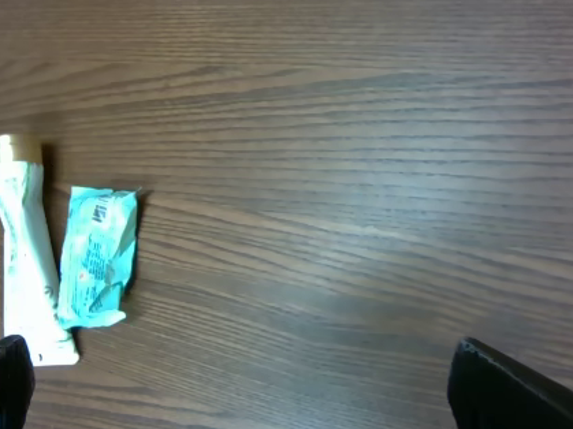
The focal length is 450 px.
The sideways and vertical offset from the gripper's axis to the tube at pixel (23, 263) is 19 cm left and 14 cm down.
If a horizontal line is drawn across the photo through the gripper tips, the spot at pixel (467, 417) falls below it.
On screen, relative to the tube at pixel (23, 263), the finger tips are lower.
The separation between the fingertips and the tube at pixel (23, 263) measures 35 cm.
